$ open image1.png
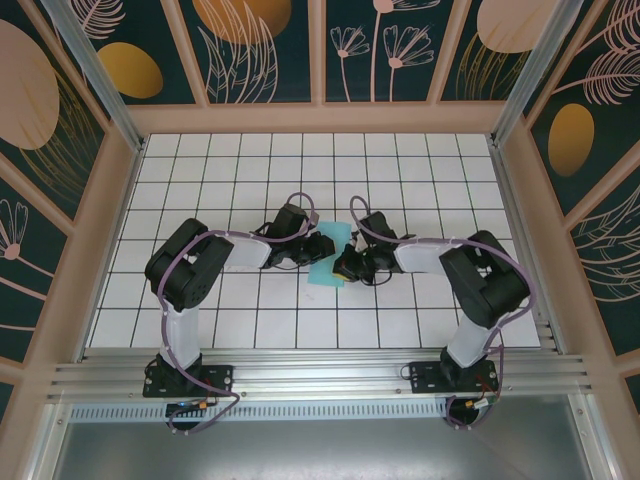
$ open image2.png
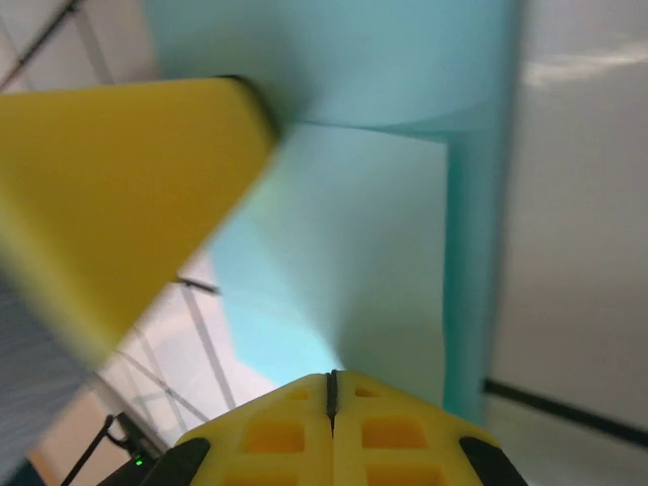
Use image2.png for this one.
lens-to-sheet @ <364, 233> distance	81 mm
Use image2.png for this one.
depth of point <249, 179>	61 mm
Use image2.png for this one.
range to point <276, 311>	119 mm
